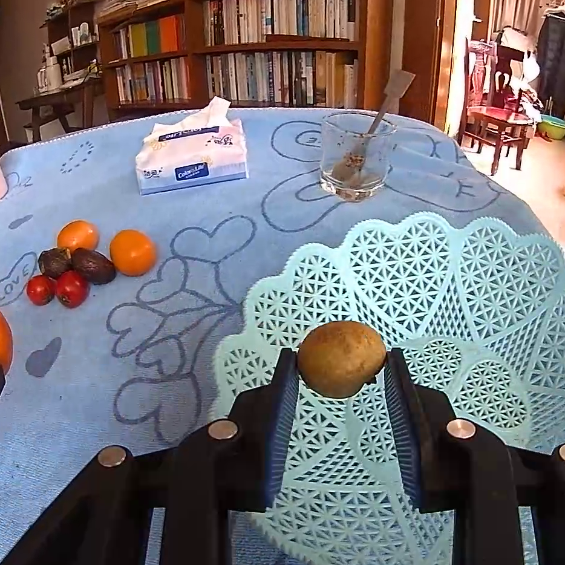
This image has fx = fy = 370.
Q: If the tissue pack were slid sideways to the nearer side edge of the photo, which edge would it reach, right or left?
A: left
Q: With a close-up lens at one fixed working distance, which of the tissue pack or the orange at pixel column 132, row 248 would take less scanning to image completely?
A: the orange
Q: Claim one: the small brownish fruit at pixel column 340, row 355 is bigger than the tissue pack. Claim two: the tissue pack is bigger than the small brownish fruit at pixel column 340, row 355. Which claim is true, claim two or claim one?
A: claim two
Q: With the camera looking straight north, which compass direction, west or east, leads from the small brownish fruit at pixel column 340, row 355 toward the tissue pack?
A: west
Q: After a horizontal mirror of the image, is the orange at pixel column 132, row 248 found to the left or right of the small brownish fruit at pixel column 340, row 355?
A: right
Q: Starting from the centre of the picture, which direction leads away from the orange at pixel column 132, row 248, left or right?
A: right
